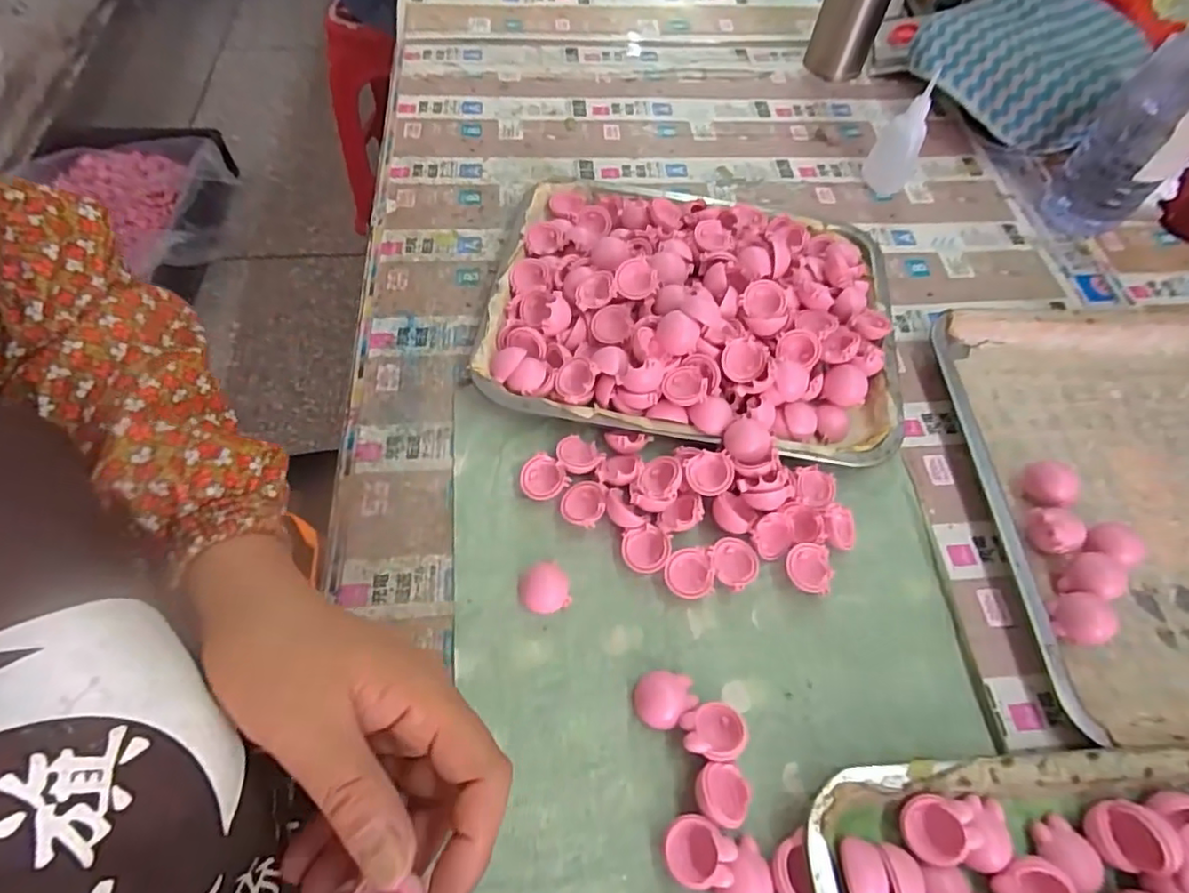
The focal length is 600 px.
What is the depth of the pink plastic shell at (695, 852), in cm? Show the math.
Edge pixels: (698, 814), (698, 890)
Actual size ≈ 3.7 cm
Size in pixels = 890 - 814 = 76 px
Distance from the camera = focal length · actual size / size in pixels = 600 · 3.7 / 76 = 29.2 cm
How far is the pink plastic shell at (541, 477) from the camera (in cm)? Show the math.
Edge pixels: (559, 461), (525, 496)
Actual size ≈ 3.1 cm
Size in pixels = √((559 - 525)² + (496 - 461)²) = 49 px
Distance from the camera = focal length · actual size / size in pixels = 600 · 3.1 / 49 = 38.0 cm
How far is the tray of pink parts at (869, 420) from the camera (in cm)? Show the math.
Edge pixels: (490, 294), (899, 362)
Actual size ≈ 31.0 cm
Size in pixels = √((899 - 490)² + (362 - 294)²) = 415 px
Distance from the camera = focal length · actual size / size in pixels = 600 · 31.0 / 415 = 44.8 cm
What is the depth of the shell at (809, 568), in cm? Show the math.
Edge pixels: (809, 542), (809, 594)
Actual size ≈ 3.2 cm
Size in pixels = 594 - 542 = 52 px
Distance from the camera = focal length · actual size / size in pixels = 600 · 3.2 / 52 = 36.9 cm
